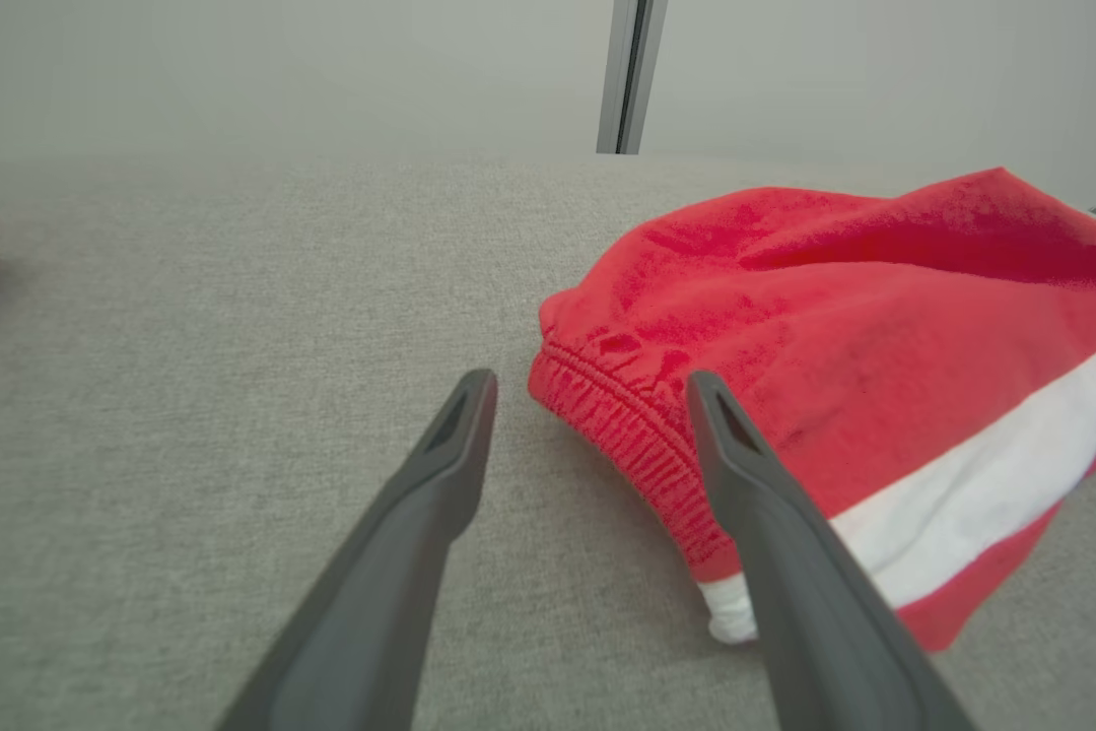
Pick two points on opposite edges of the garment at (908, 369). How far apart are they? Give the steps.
Physical size ≈ 16.5 cm
Edge pixels: (759, 189), (1042, 532)
Apparent size = √((1042 − 759)² + (532 − 189)²) = 445 px
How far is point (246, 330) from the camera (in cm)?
18.4
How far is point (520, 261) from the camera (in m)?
0.241
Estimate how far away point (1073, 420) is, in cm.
15.9
